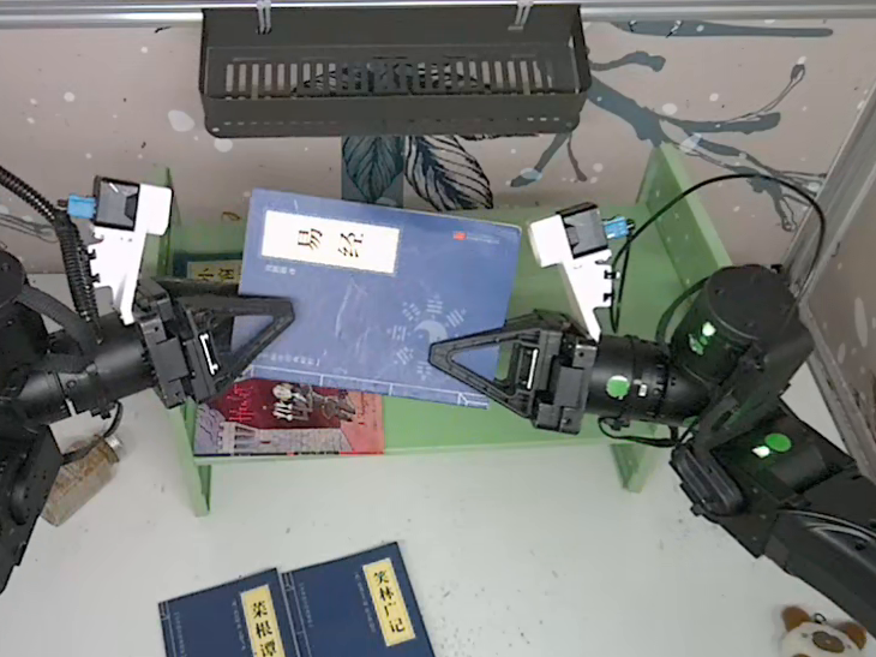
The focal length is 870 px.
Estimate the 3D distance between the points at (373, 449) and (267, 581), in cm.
18.4
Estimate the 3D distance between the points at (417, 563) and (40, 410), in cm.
52.0
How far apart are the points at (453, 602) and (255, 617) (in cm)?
21.0
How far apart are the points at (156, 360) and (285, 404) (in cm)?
38.6
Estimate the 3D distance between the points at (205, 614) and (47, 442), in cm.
44.3
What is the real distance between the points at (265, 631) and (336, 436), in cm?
20.9
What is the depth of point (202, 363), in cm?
55.0
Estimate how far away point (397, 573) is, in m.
0.925
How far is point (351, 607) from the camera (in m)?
0.913
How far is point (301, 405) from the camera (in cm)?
92.6
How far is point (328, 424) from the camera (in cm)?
91.5
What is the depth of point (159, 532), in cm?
98.5
